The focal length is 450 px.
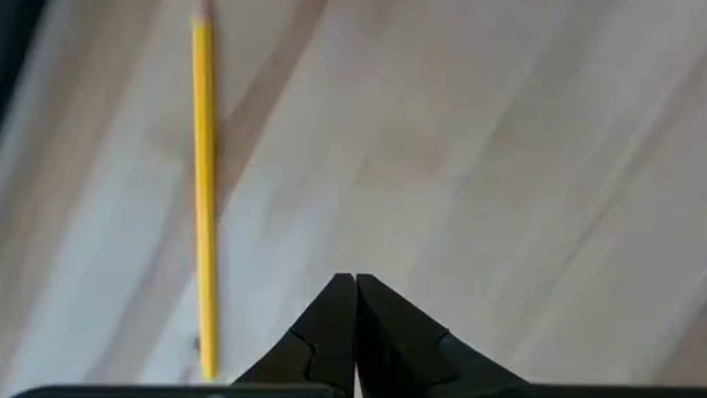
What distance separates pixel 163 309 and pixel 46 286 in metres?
0.052

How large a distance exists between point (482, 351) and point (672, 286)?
3.82 inches

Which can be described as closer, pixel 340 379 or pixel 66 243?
pixel 340 379

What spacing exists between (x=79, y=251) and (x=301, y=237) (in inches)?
3.87

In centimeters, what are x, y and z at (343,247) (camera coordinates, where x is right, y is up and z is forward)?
(-0.5, -2.2, 20.4)

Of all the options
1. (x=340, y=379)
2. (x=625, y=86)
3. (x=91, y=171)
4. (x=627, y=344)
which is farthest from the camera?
(x=627, y=344)

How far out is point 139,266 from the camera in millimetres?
194

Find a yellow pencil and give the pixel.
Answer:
[202,201]

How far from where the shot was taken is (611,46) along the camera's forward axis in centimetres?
19.9

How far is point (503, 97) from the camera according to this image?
0.198 meters

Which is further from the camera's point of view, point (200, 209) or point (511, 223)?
point (511, 223)

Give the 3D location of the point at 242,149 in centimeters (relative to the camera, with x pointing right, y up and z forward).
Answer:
(-4.7, 2.1, 18.9)

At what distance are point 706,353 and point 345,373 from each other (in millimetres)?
260

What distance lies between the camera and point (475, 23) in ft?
0.624

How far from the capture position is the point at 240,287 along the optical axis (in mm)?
202

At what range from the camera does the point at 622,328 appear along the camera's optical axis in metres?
0.230

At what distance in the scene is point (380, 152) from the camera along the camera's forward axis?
19.7 cm

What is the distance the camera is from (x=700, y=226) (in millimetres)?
223
